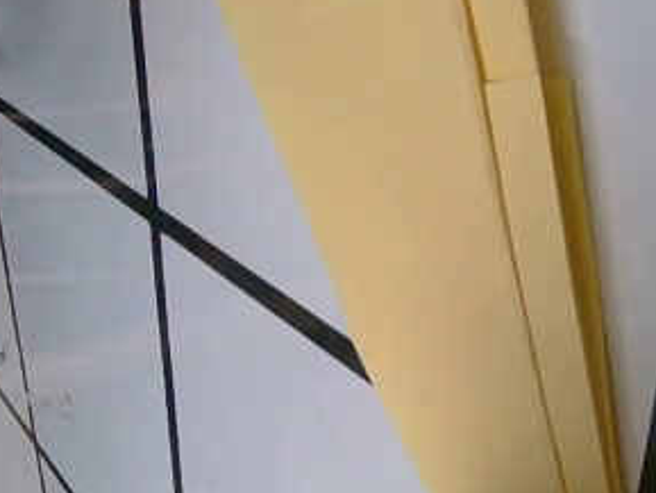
Of pixel (x=382, y=475) and pixel (x=187, y=314), the one with the larger depth is pixel (x=187, y=314).
Of pixel (x=244, y=332) and pixel (x=98, y=403), the one with the larger depth is pixel (x=98, y=403).
Of pixel (x=348, y=87) and pixel (x=203, y=112), the one with the larger depth is pixel (x=203, y=112).
Along the camera's viewing axis, pixel (x=257, y=378) is 13 cm out.
The distance from pixel (x=382, y=475) to pixel (x=244, y=332) is 3 cm.
